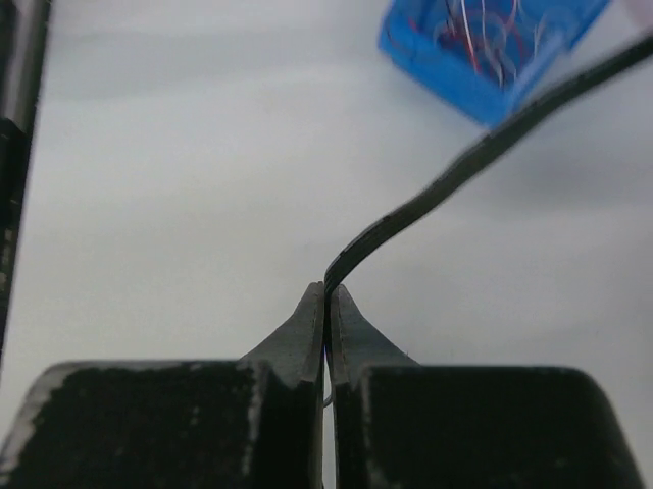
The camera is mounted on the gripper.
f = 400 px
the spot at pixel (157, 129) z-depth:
37.8 centimeters.
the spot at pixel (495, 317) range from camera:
33.5 centimeters.
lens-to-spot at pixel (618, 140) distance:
43.0 centimeters.
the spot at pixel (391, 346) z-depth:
8.8 centimeters.
